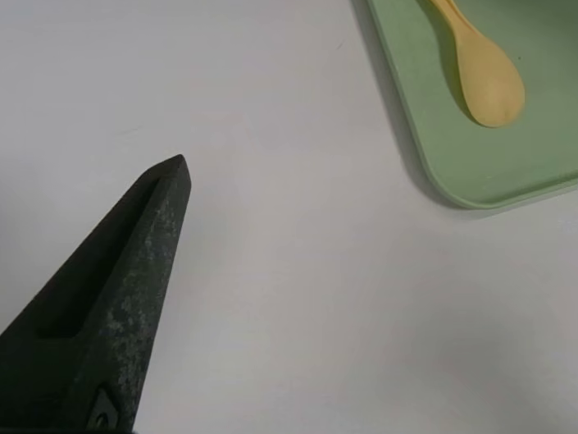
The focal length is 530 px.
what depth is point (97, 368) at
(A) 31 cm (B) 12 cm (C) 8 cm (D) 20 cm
C

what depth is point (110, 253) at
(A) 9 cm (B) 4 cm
A

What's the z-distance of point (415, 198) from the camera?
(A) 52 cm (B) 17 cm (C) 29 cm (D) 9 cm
C

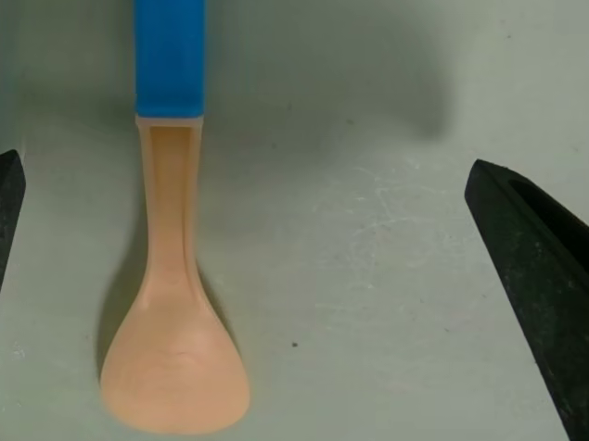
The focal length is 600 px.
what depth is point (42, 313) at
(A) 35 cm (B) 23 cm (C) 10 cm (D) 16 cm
D

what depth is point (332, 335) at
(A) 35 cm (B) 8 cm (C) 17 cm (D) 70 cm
C

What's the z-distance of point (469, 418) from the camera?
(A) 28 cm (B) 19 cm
B

